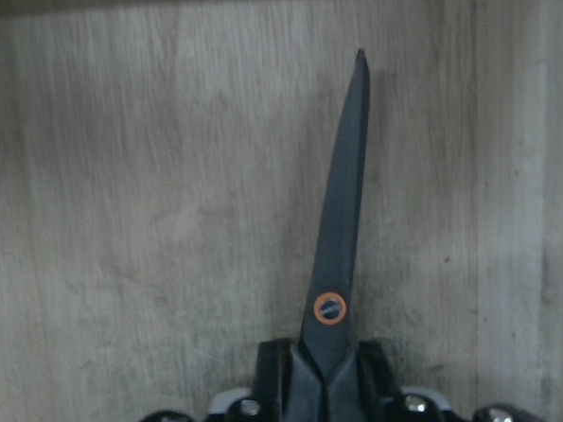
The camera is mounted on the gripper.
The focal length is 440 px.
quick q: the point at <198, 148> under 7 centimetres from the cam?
No.

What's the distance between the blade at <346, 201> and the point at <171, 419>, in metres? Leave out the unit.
0.076

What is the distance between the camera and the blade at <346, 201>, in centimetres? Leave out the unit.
13.5

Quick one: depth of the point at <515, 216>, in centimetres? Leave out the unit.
13.8

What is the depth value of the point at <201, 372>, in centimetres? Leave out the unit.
16.2

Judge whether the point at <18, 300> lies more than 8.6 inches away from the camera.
No.

